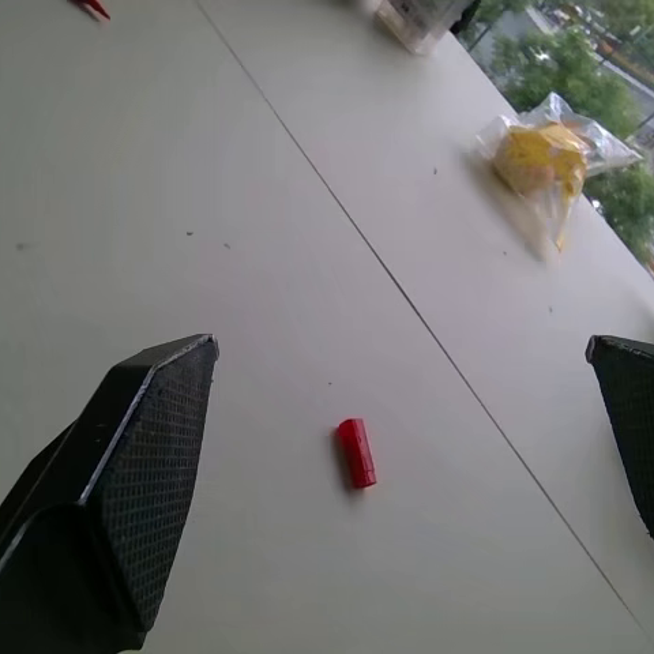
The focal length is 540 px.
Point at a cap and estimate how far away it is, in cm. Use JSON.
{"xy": [357, 454], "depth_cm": 21.8}
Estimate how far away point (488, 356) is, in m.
0.32
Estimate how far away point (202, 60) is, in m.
0.33
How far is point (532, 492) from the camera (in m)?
0.27
